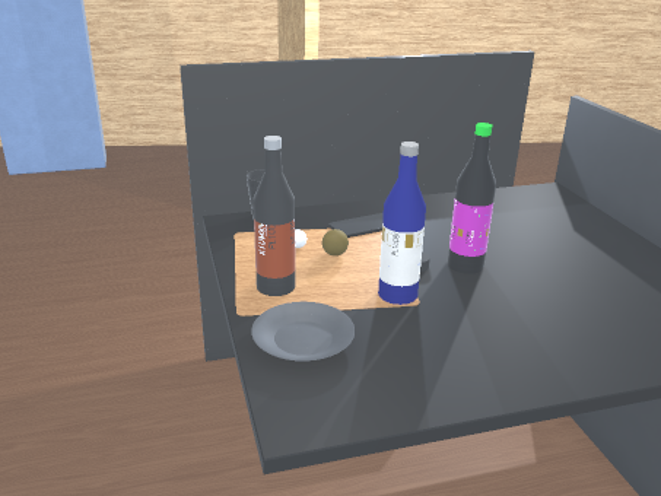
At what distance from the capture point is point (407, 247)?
1.159m

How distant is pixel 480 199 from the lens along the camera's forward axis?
4.102ft

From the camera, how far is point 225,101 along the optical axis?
168.1 cm

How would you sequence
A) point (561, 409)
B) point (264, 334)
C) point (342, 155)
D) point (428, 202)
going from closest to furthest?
1. point (561, 409)
2. point (264, 334)
3. point (428, 202)
4. point (342, 155)

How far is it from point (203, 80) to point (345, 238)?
61.1 cm

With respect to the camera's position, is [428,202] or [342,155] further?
[342,155]

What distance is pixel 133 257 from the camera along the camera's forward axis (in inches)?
103.63

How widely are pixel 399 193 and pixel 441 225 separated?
1.396ft

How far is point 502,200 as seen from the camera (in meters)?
1.669

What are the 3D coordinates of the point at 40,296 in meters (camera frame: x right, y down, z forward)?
(-1.064, 0.179, 2.352)

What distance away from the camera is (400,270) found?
1181 millimetres

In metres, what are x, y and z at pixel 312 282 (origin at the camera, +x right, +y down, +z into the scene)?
(-0.034, 0.068, 1.281)

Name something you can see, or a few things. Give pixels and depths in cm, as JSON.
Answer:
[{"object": "plate", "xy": [302, 331], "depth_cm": 112.4}, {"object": "bottle", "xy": [473, 207], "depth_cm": 126.0}]

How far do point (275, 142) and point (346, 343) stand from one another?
36.5cm

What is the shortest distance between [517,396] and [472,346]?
133 mm

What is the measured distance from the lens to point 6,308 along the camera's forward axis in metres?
2.279

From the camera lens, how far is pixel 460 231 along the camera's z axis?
1.294 metres

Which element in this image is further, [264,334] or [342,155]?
[342,155]
